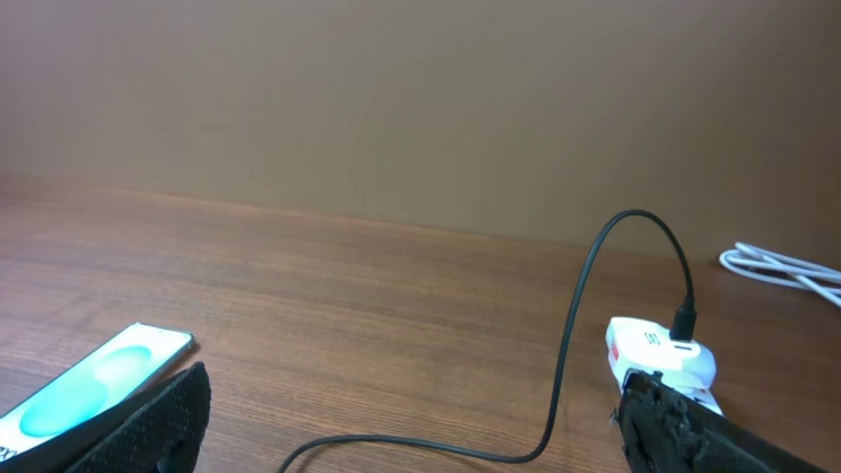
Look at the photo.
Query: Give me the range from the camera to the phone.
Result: 0.336 metres
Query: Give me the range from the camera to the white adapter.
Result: 0.321 metres
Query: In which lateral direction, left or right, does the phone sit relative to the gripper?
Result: left
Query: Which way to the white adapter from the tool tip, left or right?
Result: right
